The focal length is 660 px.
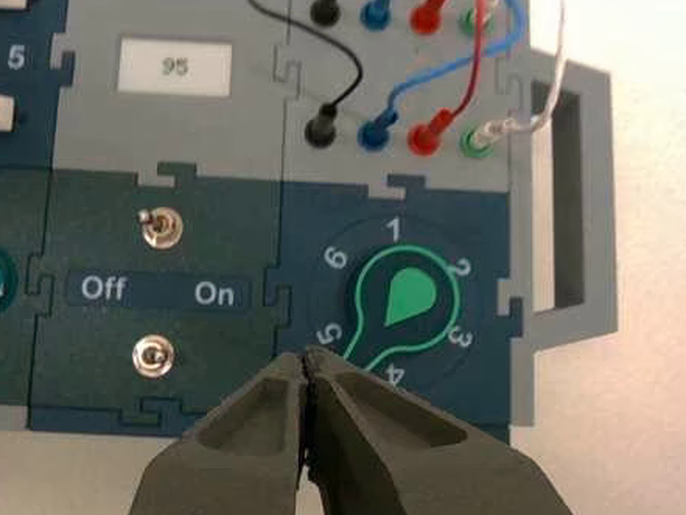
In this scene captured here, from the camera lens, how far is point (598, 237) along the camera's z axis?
0.324m

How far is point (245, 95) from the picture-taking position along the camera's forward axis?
0.955 feet

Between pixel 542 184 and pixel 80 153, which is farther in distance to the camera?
pixel 542 184

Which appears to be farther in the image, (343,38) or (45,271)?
(343,38)

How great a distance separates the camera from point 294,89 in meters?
0.295

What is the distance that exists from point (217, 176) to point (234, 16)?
7.5 centimetres

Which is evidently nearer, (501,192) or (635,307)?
(501,192)

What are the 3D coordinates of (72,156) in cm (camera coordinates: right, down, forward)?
(-11.7, -4.4, 27.4)

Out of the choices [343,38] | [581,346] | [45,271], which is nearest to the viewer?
[45,271]

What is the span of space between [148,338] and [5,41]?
147mm

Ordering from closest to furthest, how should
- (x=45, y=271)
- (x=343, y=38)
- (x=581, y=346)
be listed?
(x=45, y=271) < (x=343, y=38) < (x=581, y=346)

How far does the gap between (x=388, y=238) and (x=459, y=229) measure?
0.106 ft

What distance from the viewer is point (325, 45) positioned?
0.987 feet

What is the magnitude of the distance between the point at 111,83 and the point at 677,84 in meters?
0.324

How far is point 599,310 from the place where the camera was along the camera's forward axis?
31.9 cm

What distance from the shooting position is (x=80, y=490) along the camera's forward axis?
0.333 m

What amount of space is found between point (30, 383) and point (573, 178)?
0.875 feet

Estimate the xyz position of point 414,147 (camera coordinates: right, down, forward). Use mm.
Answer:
(30, -49, 299)

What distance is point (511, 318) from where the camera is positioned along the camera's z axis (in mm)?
298

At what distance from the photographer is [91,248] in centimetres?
27.0

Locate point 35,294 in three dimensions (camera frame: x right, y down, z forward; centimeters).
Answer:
(-12.9, 1.6, 26.4)

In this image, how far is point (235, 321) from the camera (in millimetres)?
276

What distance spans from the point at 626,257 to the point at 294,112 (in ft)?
0.704
